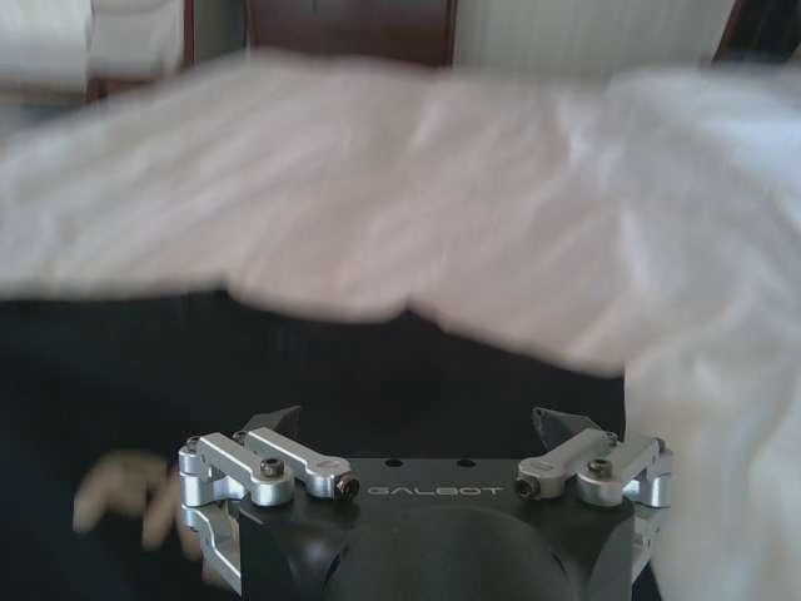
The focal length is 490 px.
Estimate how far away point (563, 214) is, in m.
0.596
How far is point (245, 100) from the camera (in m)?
1.023
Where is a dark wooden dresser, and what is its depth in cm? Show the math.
Position in the image: (402, 30)
Edge pixels: (249, 33), (453, 33)
Apparent span = 453 − 249 = 204 px
Physical span ≈ 112.9 cm
Distance = focal length × physical span / apparent span = 490 × 112.9 / 204 = 271.2 cm
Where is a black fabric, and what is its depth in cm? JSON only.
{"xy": [132, 374], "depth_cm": 33.8}
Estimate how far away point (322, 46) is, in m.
2.706
